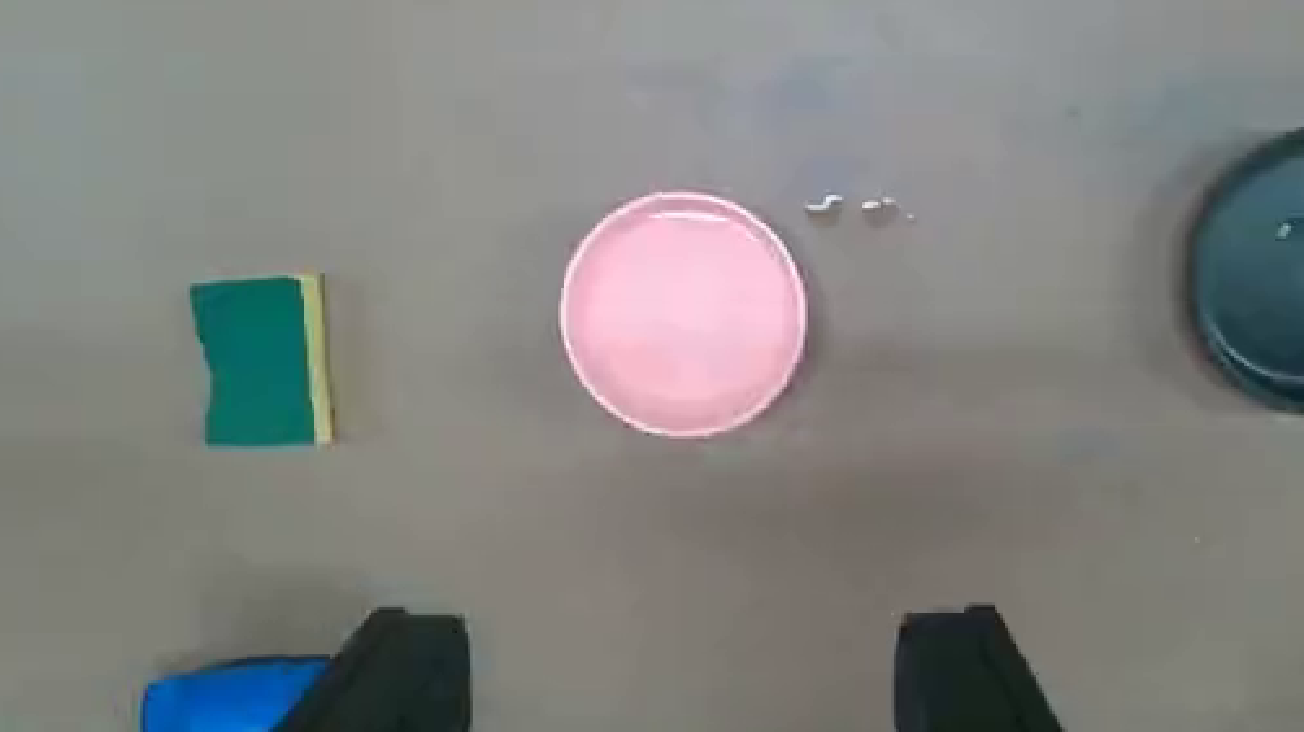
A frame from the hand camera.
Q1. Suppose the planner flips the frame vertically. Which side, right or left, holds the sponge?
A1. left

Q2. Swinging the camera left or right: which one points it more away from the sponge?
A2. right

